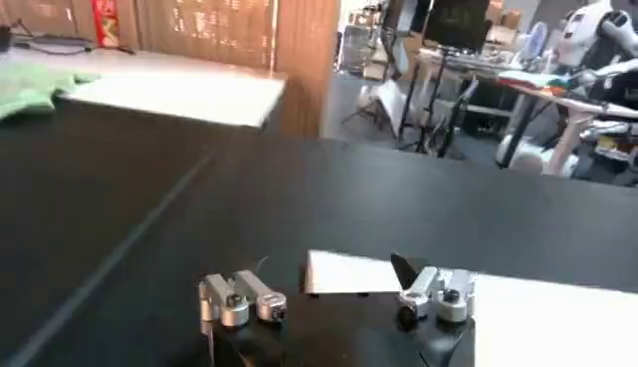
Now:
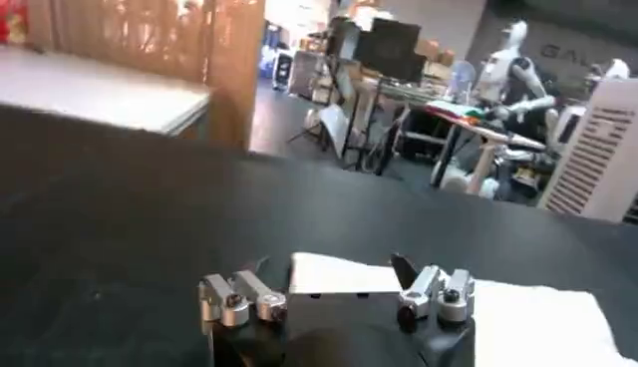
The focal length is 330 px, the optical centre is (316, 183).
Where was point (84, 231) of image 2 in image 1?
[230, 234]
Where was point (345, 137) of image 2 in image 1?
[402, 114]
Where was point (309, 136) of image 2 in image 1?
[364, 115]
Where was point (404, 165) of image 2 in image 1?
[465, 141]
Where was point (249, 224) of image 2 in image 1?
[373, 223]
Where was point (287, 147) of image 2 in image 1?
[341, 127]
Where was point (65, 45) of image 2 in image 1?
[147, 43]
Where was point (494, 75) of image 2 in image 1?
[579, 35]
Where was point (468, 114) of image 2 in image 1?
[550, 83]
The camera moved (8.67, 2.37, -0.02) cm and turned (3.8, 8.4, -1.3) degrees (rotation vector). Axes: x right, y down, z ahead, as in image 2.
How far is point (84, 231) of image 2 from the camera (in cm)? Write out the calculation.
Match in image 1: (230, 234)
Lens distortion: small
Corrected for the turn = (230, 234) rotated by (-3.8, -8.4, 1.3) degrees = (173, 257)
Disparity in x = 173 - 84 = 89 px
Pixels from centre = 173 - 316 = -143 px
Depth = (focal length * move right - pixels from centre * move ahead) / disparity = (330 * 8.67 - (-143) * (-0.02)) / 89 = (2861.1 - 2.86) / 89 = 2858.24 / 89 = 32.1 cm
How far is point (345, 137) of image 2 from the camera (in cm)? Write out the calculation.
Match in image 1: (402, 114)
Lens distortion: small
Corrected for the turn = (402, 114) rotated by (-3.8, -8.4, 1.3) degrees = (352, 139)
Disparity in x = 352 - 345 = 7 px, too small to triangulate
Depth ≈ 376.5 cm
